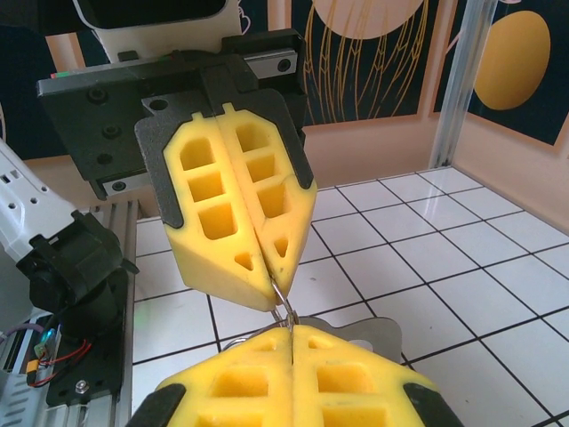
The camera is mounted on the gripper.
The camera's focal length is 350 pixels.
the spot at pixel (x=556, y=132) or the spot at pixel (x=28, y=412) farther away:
spot at pixel (x=556, y=132)
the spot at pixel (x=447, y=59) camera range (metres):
0.76
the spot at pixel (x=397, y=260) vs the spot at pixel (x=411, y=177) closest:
spot at pixel (x=397, y=260)
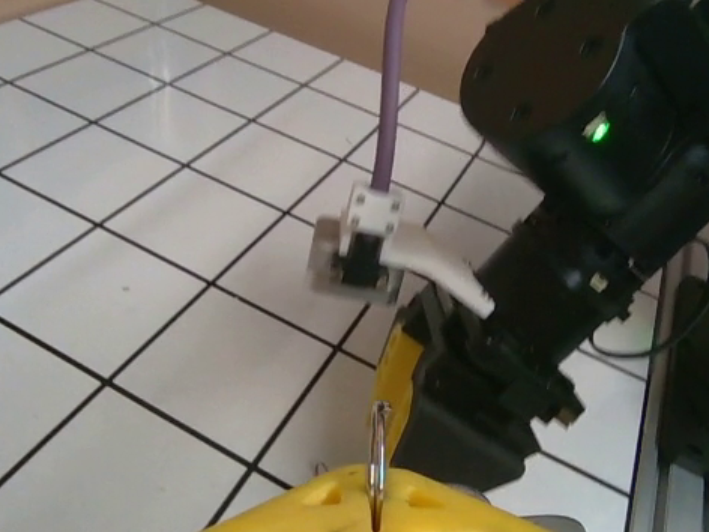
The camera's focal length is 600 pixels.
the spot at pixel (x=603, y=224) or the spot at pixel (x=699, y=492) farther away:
spot at pixel (x=699, y=492)
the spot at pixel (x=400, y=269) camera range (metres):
0.24
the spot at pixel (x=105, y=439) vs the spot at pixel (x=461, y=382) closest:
spot at pixel (x=461, y=382)
